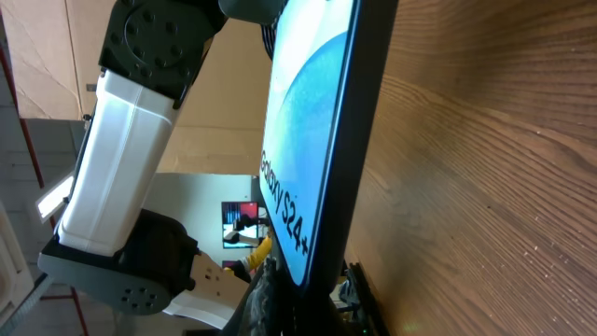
Judging by eye, the surface at (478, 131) is twenty-nine centimetres from the camera.
Checking the surface at (413, 160) against the surface at (71, 118), the one with less depth is the surface at (413, 160).
The surface at (20, 196) sits three hundred thirty-four centimetres from the camera.
